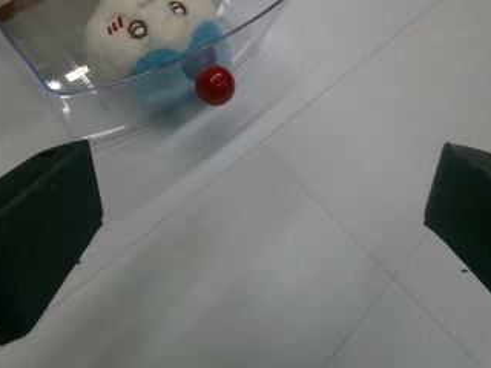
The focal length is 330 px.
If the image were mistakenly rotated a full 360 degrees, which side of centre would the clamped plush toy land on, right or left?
left

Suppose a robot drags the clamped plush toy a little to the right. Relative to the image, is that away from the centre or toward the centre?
toward the centre

